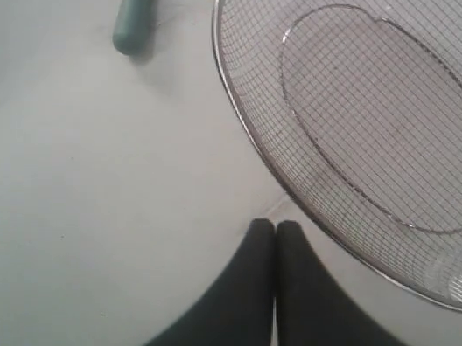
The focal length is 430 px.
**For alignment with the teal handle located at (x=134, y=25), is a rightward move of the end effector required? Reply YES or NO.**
NO

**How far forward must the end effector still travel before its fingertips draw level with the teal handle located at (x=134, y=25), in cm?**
around 24 cm

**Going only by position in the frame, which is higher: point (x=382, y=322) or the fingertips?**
the fingertips

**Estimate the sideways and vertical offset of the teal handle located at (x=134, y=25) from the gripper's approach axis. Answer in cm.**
left by 11 cm, up by 4 cm

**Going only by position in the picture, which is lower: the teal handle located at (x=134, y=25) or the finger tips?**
the finger tips

